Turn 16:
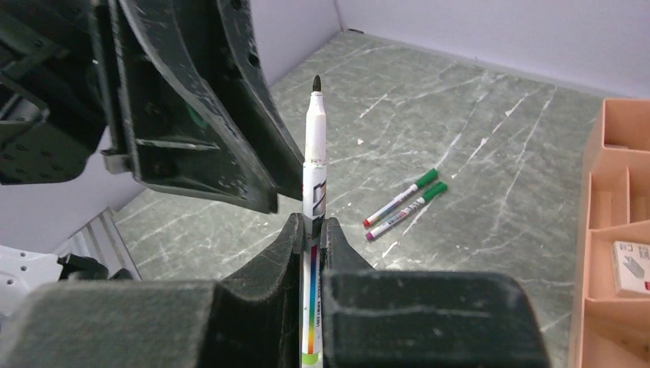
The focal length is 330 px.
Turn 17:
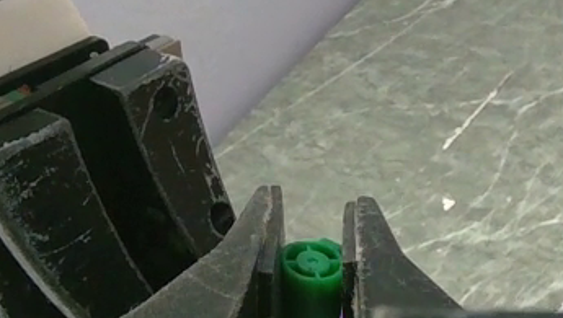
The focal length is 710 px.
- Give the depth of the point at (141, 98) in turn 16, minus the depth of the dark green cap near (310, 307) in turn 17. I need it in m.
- 0.032 meters.
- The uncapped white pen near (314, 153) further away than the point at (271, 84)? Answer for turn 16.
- Nope.
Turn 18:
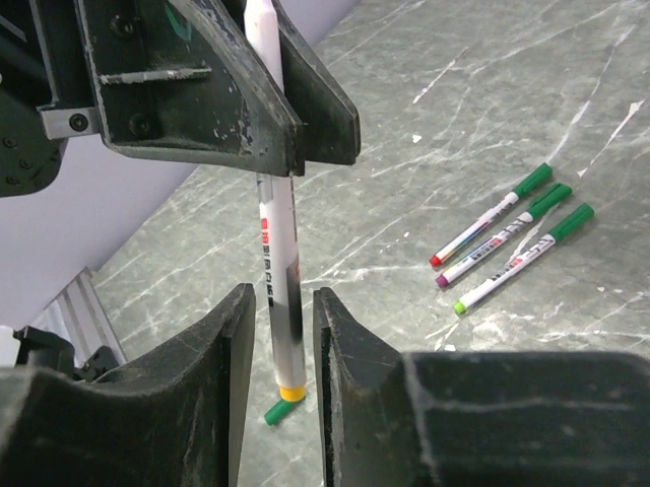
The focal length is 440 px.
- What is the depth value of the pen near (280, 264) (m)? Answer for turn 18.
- 0.126 meters.
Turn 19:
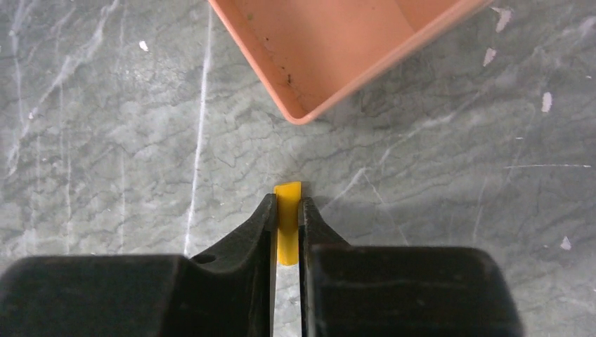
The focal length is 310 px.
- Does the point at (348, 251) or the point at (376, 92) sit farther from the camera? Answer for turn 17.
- The point at (376, 92).
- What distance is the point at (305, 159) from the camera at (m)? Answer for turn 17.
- 0.735 meters.
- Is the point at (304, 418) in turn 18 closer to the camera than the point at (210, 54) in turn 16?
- Nope.
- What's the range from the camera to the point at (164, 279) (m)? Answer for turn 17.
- 0.174 meters.
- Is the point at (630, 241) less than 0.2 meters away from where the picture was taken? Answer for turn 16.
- Nope.
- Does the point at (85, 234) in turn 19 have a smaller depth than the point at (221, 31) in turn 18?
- Nope.
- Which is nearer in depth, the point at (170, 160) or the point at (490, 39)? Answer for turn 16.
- The point at (170, 160).
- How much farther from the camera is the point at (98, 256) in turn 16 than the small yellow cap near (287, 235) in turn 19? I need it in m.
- 0.477 meters.
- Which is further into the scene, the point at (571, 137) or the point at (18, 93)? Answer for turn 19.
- The point at (18, 93).
